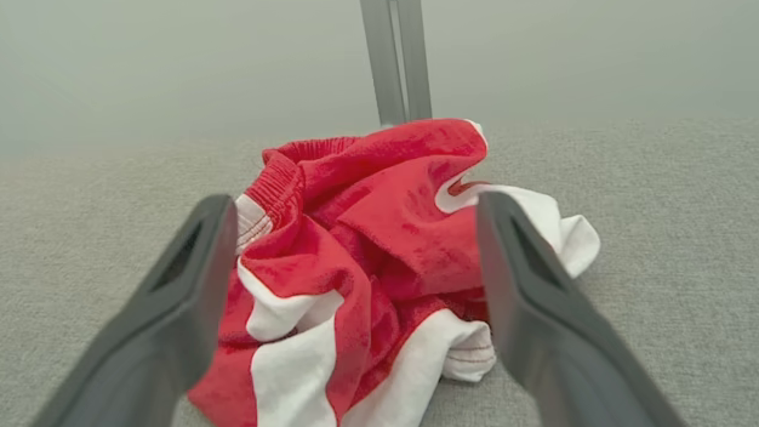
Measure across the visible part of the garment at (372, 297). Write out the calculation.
Real size ≈ 12.5 cm
Edges: (252, 183), (460, 381)
Apparent size = √((460 − 252)² + (381 − 183)²) = 287 px
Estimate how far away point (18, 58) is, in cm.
98.9
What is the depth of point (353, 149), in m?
0.295
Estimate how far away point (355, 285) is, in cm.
22.8
